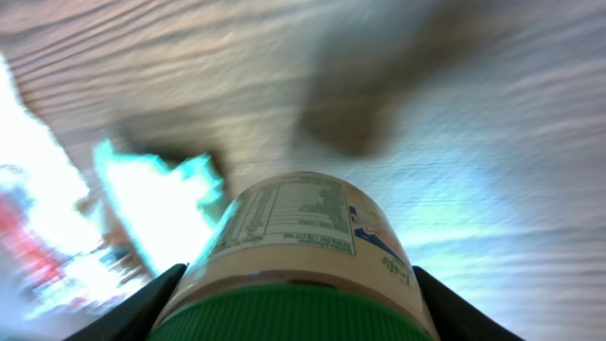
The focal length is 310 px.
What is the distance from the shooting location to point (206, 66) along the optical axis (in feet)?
0.488

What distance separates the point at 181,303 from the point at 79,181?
9.09 inches

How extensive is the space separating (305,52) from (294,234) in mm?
88

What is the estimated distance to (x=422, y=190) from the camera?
0.147m

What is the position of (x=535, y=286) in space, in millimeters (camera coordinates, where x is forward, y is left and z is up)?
(156, -120, -60)

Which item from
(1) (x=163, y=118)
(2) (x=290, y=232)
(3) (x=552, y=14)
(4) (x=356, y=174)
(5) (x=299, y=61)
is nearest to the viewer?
(2) (x=290, y=232)

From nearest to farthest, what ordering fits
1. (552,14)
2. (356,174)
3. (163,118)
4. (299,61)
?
(552,14) < (299,61) < (356,174) < (163,118)

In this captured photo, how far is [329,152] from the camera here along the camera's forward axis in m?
0.153

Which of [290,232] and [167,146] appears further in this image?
[167,146]

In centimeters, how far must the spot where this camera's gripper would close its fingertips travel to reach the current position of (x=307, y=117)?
7.9

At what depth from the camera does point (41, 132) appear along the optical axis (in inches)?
8.46

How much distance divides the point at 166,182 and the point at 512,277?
0.185 metres

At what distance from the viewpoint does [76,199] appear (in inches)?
9.49

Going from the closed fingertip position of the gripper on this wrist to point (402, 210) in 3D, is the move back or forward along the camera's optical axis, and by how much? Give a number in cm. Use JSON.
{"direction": "forward", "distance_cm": 6.2}

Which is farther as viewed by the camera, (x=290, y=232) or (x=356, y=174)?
(x=356, y=174)

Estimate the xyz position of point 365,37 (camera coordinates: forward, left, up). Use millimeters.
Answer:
(120, -25, 52)

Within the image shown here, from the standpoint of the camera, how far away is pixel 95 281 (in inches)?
10.31

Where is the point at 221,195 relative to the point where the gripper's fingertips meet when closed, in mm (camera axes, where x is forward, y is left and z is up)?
(84, 46, 20)

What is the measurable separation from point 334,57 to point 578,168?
0.348ft

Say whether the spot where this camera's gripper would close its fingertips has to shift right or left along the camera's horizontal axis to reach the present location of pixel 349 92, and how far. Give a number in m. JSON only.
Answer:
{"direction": "right", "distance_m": 0.022}

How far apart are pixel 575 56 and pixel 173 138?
7.33 inches

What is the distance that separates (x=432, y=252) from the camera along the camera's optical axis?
16.5 cm

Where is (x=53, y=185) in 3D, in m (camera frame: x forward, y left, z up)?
(0.231, 0.188, -0.012)

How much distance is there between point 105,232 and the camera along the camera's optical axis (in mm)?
252

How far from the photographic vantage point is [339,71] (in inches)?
5.12

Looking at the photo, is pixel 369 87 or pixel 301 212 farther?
pixel 369 87

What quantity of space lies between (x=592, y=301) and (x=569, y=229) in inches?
1.90
